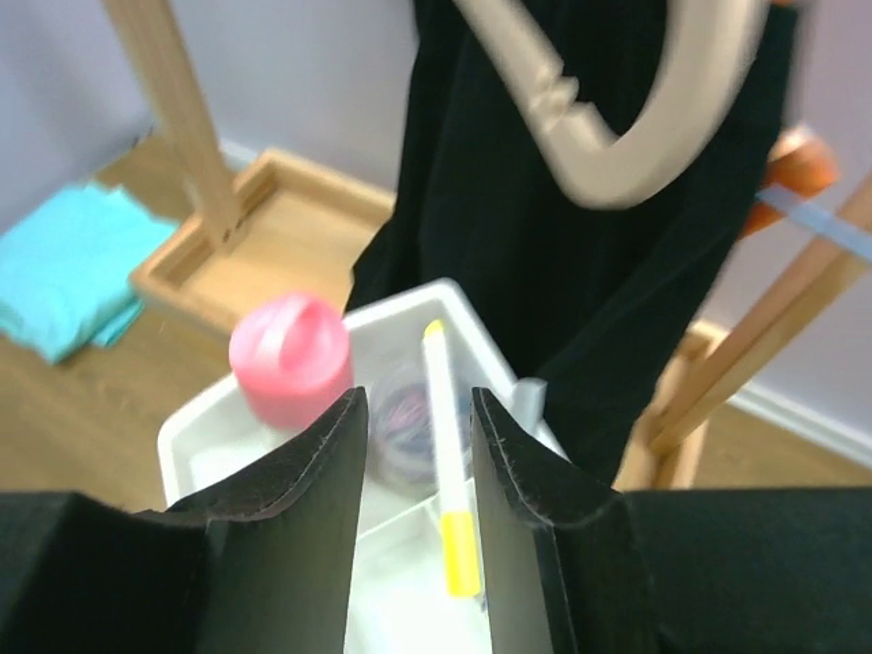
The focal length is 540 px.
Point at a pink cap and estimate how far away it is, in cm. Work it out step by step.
Location: (289, 357)
Opposite edges: (242, 387), (348, 334)
Apparent size = √((348 − 242)² + (387 − 334)²) = 119 px
Physical size ≈ 4.0 cm
Distance from the camera = focal length × physical size / apparent size = 540 × 4.0 / 119 = 18.2 cm
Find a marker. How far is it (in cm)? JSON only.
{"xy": [450, 465], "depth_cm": 22.5}
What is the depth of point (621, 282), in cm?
19.4
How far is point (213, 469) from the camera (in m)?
0.283
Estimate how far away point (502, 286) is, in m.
0.289
